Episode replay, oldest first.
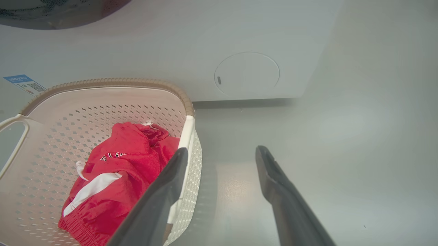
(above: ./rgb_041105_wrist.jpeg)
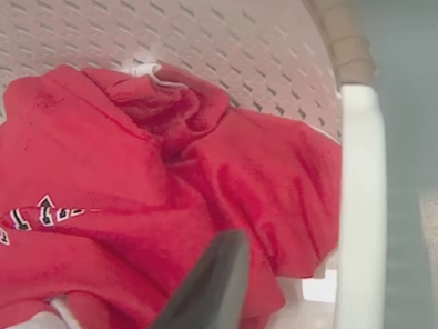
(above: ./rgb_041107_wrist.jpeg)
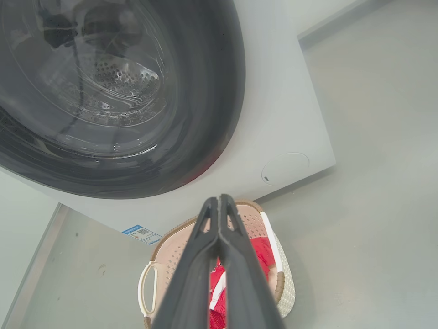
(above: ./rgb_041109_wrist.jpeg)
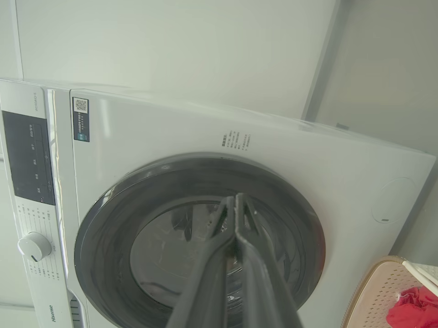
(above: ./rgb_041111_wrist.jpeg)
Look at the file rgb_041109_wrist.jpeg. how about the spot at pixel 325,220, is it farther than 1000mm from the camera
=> Nope
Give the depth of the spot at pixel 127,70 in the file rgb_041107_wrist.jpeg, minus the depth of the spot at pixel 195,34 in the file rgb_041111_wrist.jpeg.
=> -597mm
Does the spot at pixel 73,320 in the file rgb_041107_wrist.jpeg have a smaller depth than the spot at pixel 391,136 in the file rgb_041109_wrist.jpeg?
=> Yep
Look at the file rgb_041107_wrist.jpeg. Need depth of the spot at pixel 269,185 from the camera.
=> 206mm
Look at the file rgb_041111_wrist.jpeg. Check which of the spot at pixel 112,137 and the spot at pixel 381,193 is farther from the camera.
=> The spot at pixel 381,193
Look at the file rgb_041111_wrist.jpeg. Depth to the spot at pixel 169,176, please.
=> 353mm
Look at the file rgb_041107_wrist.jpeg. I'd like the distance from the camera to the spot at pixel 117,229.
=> 205mm
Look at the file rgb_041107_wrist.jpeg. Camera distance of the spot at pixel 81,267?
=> 197mm
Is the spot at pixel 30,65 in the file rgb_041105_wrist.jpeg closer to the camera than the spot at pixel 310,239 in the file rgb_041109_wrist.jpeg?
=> Yep
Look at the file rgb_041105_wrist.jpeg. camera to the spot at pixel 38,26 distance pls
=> 212mm
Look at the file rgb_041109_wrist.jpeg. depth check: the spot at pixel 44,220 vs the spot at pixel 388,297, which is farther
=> The spot at pixel 44,220
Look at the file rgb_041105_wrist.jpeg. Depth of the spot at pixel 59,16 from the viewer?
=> 200mm
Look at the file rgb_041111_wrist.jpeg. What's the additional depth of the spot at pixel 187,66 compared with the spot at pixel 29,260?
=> 430mm
